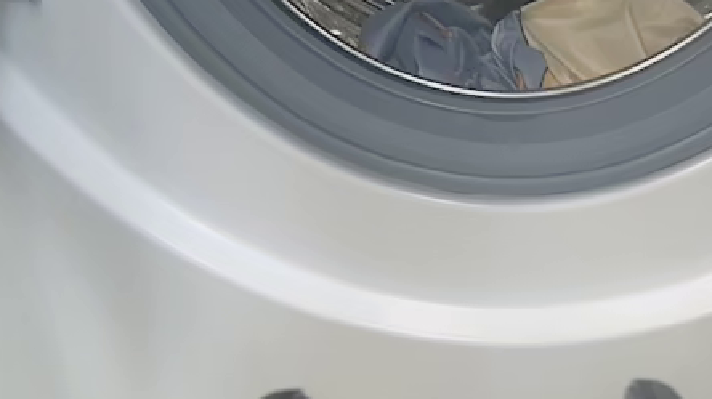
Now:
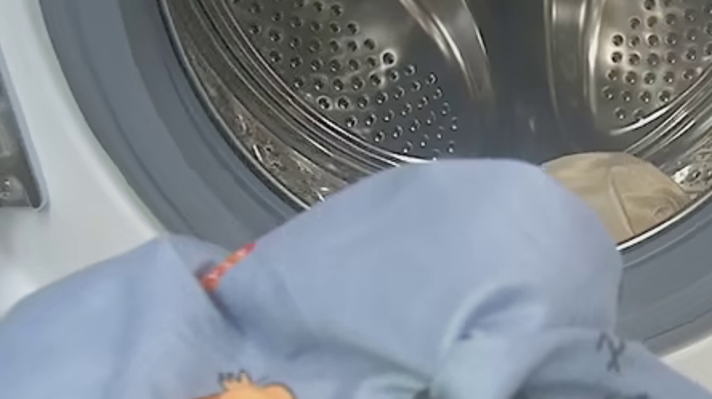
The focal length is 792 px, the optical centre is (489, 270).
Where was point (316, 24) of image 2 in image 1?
out of view
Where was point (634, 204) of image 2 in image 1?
[651, 33]
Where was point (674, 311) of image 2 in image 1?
[681, 121]
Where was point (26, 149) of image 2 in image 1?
out of view
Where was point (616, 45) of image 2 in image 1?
out of view
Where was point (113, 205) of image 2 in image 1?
[114, 7]
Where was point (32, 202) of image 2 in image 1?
out of view
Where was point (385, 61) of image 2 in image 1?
out of view
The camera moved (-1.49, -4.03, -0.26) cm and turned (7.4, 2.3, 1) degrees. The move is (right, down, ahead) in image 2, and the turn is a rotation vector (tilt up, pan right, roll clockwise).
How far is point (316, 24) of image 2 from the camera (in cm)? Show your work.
Match in image 1: out of view, so can't triangulate
Depth ≈ 61.4 cm
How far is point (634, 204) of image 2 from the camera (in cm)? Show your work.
Match in image 1: (651, 33)
Lens distortion: small
Without the rotation = (651, 33) rotated by (-7.4, -2.3, -1) degrees = (611, 140)
Shift in y = 140 - 204 = -64 px
Pixels from centre = 140 - 270 = -130 px
Depth = (focal length × move down - pixels from centre × move ahead) / shift = (792 × (-4.03) - (-130) × (-0.26)) / (-64) = (-3191.76 - 33.8) / (-64) = -3225.56 / (-64) = 50.4 cm
